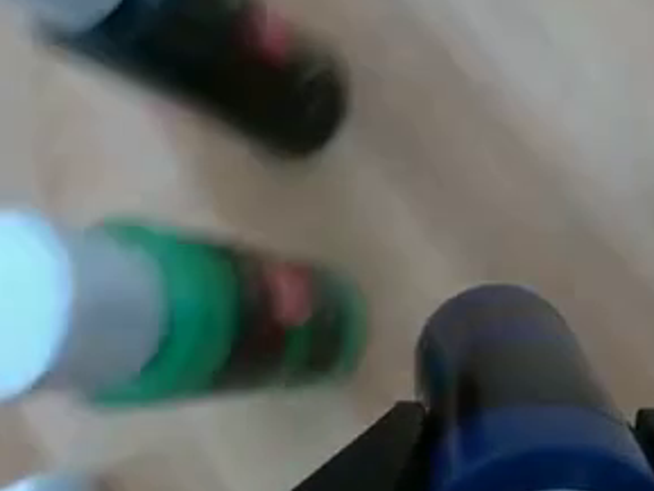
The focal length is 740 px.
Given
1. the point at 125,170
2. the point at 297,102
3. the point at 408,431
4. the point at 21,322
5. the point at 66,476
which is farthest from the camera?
the point at 125,170

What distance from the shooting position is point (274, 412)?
0.206 meters

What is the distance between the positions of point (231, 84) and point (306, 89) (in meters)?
0.027

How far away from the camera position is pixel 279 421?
20.5cm

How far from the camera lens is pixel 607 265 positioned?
0.171 m

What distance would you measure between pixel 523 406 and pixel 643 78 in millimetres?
123

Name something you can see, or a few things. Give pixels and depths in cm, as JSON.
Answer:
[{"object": "small blue paint bottle", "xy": [510, 403], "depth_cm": 8.3}]

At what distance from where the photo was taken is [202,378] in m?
0.140

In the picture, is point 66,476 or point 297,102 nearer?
point 297,102

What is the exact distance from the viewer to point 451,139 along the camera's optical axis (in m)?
0.194

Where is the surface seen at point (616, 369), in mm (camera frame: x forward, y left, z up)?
(166, -70, -30)

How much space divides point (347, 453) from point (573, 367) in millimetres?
35

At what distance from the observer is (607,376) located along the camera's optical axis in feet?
0.549

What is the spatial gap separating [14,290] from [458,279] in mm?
106

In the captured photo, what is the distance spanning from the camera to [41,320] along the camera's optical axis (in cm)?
11.3

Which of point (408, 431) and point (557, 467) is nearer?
point (557, 467)

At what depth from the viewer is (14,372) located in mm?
113

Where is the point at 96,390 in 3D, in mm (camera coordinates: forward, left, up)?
(124, 36, -23)
